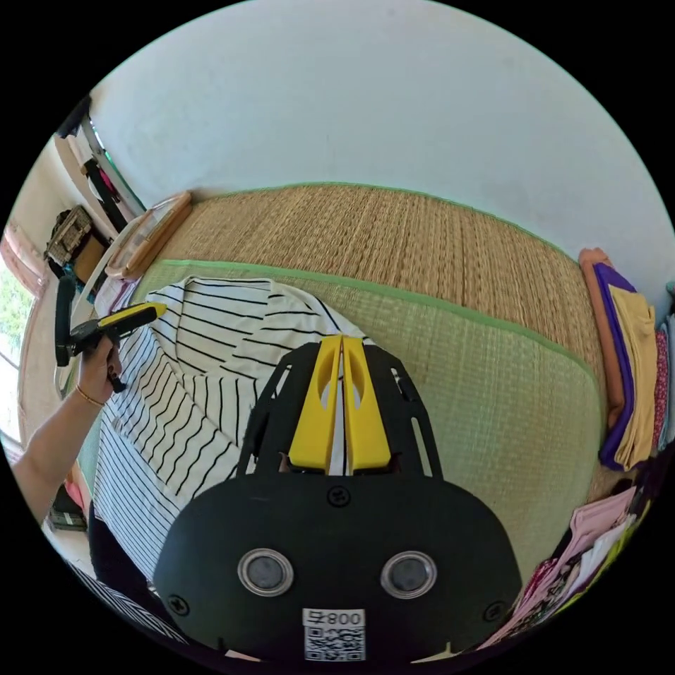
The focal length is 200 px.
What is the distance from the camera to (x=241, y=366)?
0.229 meters

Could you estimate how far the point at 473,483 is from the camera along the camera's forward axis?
0.479 feet

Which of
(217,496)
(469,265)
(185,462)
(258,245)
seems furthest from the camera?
(258,245)

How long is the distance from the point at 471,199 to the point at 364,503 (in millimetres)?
484

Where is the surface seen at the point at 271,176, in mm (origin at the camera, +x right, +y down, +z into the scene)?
(-169, -411, 397)

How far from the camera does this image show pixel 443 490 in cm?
4.2

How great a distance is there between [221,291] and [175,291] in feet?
0.418

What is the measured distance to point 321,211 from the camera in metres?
0.337

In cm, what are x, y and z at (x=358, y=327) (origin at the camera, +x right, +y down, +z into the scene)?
(2.5, -1.2, 23.6)

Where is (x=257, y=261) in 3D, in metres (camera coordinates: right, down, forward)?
(-0.137, -0.130, 0.311)

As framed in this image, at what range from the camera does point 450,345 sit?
21.1cm

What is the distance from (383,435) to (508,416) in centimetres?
21.2

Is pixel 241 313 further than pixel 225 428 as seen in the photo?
Yes

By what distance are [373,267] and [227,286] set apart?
9.13 inches

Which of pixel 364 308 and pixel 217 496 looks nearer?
pixel 217 496

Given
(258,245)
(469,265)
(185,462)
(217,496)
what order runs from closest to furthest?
(217,496)
(185,462)
(469,265)
(258,245)

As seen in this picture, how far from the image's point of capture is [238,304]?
0.900 ft

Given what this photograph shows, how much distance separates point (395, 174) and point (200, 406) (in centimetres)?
52.5

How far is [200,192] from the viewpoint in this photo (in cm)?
46.8

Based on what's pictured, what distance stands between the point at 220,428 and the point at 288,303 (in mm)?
182

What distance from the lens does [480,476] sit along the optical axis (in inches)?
5.79

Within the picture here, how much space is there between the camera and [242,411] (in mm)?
210

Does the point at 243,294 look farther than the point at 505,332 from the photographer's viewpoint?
Yes
